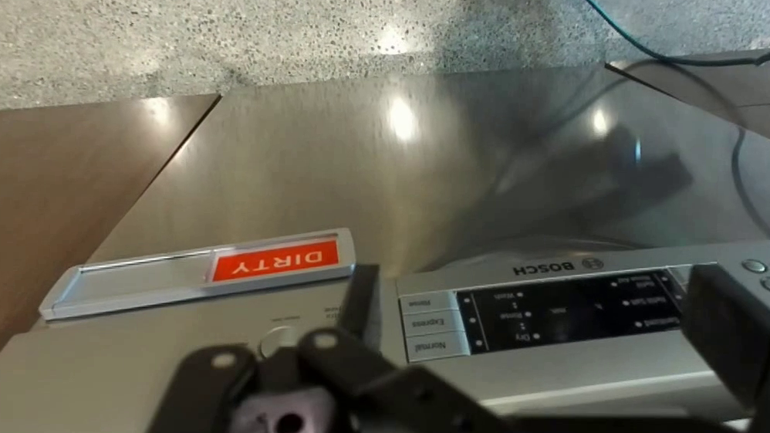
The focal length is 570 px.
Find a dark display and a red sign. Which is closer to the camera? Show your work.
Dark display: at (579, 309), depth ≈ 28.9 cm
Red sign: at (305, 255), depth ≈ 36.1 cm
Depths: 28.9 < 36.1
Answer: dark display
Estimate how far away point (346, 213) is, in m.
0.434
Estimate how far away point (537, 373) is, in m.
0.256
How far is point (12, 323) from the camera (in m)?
0.344
